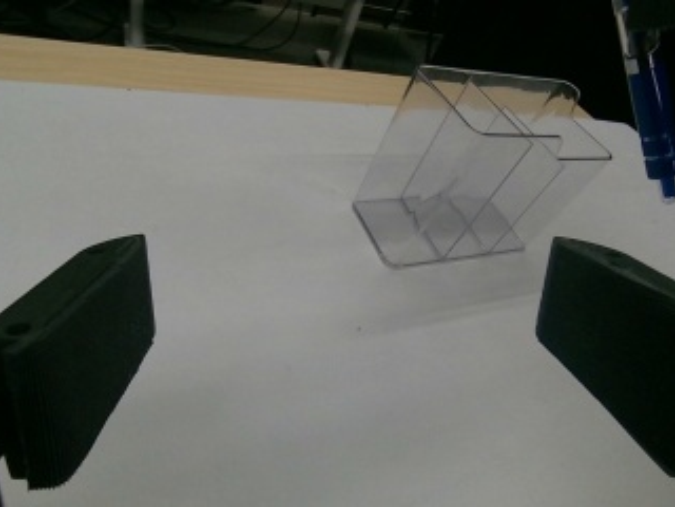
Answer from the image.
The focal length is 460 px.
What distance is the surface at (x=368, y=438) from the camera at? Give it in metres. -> 0.207 m
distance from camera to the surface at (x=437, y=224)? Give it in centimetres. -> 26.5 cm
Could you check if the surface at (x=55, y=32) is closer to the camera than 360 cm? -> yes
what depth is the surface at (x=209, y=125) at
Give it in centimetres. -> 32.1 cm
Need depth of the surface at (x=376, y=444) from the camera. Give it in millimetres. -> 206 mm
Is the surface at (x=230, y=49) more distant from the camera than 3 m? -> no
